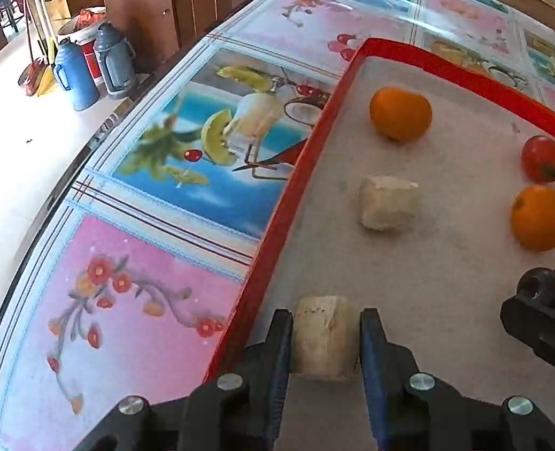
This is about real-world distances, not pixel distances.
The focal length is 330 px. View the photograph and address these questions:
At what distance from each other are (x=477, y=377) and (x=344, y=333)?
0.070 metres

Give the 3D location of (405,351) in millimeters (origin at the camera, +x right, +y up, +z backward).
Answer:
(37, -37, -87)

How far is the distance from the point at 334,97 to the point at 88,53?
5.023 feet

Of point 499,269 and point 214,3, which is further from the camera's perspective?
point 214,3

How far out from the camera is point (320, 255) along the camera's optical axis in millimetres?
139

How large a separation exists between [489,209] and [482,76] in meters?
0.101

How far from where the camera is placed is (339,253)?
140mm

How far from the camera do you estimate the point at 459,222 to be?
0.150 m

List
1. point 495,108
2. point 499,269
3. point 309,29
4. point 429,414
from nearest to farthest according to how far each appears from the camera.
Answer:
point 429,414 → point 499,269 → point 495,108 → point 309,29

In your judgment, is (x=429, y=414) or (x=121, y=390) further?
(x=121, y=390)

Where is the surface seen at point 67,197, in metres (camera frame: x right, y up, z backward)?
(-0.111, 0.015, -0.147)

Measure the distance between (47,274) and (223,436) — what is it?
0.120 metres

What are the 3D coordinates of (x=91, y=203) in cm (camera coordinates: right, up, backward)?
(-9.4, 1.1, -14.6)

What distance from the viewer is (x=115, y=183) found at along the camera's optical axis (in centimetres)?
15.2

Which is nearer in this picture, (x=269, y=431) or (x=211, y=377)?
(x=269, y=431)

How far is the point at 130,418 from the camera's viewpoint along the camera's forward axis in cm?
6.4

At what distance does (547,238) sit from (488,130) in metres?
0.097

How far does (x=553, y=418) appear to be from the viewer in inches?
3.73

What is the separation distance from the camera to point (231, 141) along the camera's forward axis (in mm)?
172

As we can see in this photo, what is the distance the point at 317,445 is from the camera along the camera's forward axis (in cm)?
10.1

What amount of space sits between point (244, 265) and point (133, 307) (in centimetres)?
5.2

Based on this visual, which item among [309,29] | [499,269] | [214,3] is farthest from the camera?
[214,3]

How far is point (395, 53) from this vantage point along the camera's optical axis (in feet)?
0.631
